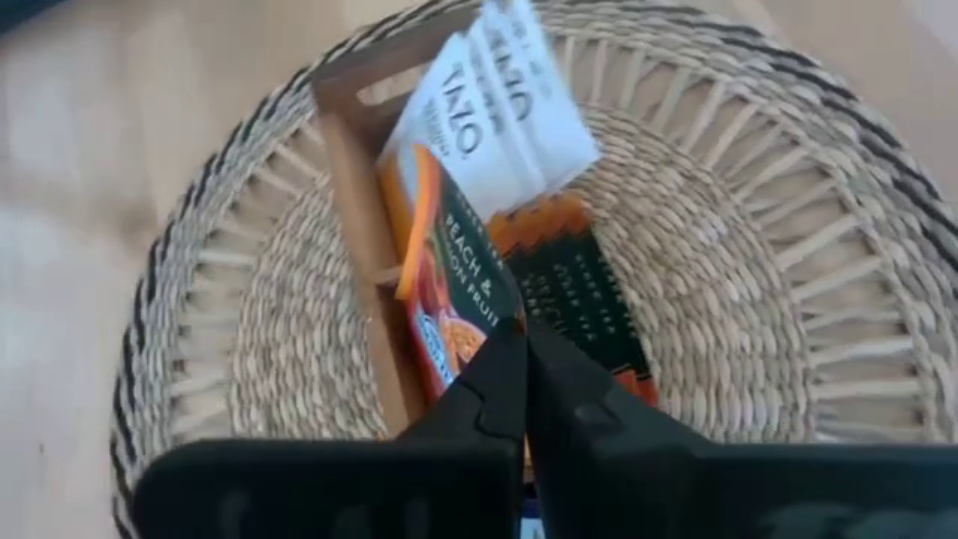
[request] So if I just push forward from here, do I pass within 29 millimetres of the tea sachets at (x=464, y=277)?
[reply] Yep.
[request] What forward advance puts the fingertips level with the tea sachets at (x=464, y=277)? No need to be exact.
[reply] That'd be 0.03 metres.
